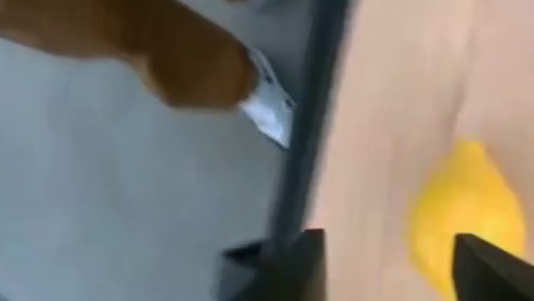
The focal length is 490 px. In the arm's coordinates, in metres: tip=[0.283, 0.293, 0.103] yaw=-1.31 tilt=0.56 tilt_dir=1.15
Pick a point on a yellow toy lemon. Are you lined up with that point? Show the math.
Yellow toy lemon: at (467, 202)
Spot straight below the gripper: (453, 219)
Offset right in the image ≈ 0.004 m
Offset up in the image ≈ 0.006 m
Image right, in the arm's axes = (cos(yaw), sin(yaw)) = (cos(-1.31), sin(-1.31)) = (0.258, -0.966)
Image up, in the arm's axes = (-sin(yaw), cos(yaw)) = (0.966, 0.258)
Move = offset right * image right + offset up * image up = 0.004 * (0.258, -0.966) + 0.006 * (0.966, 0.258) = (0.007, -0.002) m
Target = tip + move = (0.283, 0.293) + (0.007, -0.002) = (0.290, 0.291) m
Distance to move = sqrt(0.007^2 + (-0.002)^2) = 0.007 m
Lined up (within 0.02 m)? 0.007 < 0.02, so yes
